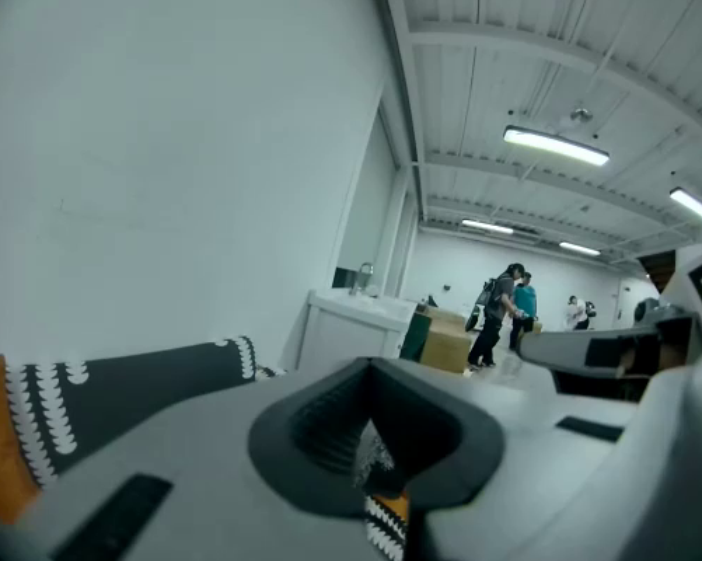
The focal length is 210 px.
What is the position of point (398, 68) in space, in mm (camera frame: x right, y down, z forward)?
(390, -1909, 1327)

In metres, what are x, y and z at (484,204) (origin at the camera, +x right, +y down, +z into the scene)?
(2.605, -1.467, 3.496)

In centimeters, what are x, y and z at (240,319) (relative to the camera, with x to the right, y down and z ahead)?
(-37.3, 13.4, 68.3)

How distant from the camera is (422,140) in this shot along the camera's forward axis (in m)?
2.091

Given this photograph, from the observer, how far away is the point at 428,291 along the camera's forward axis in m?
4.130

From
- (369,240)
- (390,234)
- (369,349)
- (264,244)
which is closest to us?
(264,244)

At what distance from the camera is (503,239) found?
3.617 m

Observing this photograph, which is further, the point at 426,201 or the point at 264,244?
the point at 426,201

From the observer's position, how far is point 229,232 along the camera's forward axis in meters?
0.566

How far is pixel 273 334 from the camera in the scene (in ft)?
2.835

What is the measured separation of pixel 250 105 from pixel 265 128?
0.088 meters

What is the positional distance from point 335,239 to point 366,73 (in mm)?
1068

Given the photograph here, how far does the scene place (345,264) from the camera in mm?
1809

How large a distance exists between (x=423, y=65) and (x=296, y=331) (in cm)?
229.5

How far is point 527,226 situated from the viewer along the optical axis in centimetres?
328.1

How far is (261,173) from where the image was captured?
23.76 inches

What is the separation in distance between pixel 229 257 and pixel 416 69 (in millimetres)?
2154

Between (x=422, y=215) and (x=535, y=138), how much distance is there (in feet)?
9.055

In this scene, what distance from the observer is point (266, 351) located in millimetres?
840

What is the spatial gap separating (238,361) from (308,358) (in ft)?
1.590

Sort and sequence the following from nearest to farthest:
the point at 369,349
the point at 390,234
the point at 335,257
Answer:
the point at 369,349, the point at 335,257, the point at 390,234

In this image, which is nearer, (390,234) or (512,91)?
(512,91)

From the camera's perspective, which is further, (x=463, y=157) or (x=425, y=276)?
(x=425, y=276)
